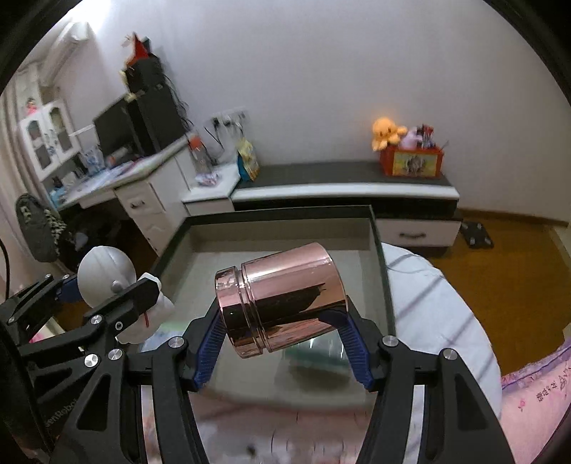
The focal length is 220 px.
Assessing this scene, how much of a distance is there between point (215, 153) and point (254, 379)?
1332 millimetres

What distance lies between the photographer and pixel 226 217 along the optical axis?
0.305 m

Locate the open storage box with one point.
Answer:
(378, 232)

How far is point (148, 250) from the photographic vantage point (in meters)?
1.547

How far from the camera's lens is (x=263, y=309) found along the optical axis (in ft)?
0.255

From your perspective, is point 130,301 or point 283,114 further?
point 283,114

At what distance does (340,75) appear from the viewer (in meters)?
0.821

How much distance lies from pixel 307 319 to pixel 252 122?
1244 millimetres

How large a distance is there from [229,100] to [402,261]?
3.922 ft

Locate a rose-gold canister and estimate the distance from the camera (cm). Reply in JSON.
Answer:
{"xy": [281, 303], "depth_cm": 7.8}

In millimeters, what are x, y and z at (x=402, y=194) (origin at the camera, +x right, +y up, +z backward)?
(537, 224, -856)

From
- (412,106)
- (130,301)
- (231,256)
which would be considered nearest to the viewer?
(130,301)

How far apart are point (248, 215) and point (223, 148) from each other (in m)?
1.112

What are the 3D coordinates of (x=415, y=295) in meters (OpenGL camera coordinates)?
(0.151, -0.057, -0.210)

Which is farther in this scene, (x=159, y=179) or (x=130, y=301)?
(x=159, y=179)

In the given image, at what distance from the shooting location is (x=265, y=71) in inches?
34.01

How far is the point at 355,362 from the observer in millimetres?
73

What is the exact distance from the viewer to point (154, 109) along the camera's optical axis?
84.2cm

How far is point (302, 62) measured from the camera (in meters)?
0.807
